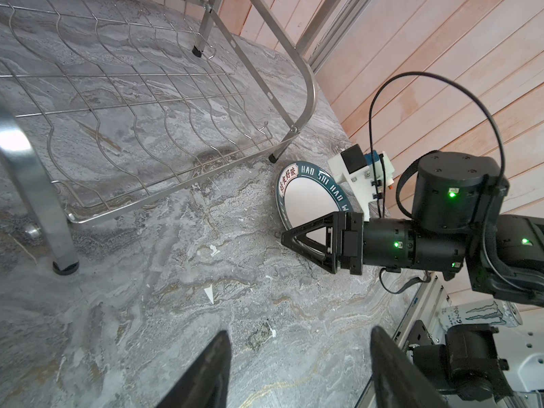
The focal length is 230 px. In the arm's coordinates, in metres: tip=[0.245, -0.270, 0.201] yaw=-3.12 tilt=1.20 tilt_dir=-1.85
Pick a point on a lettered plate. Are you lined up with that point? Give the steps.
Lettered plate: at (309, 201)
Spot straight below the gripper: (178, 371)
Offset right in the image ~ 0.165 m
Offset up in the image ~ 0.263 m
Image right, in the arm's axes = (cos(yaw), sin(yaw)) = (cos(-3.12), sin(-3.12)) = (-1.000, -0.022)
Image up, in the arm's axes = (-sin(yaw), cos(yaw)) = (0.022, -1.000)
Move = offset right * image right + offset up * image up = 0.165 * (-1.000, -0.022) + 0.263 * (0.022, -1.000) = (-0.159, -0.267) m
Target = tip + move = (0.245, -0.270) + (-0.159, -0.267) = (0.086, -0.537) m
Distance to move = sqrt((-0.159)**2 + (-0.267)**2) = 0.311 m
Lined up (within 0.02 m)? 0.311 >= 0.02, so no
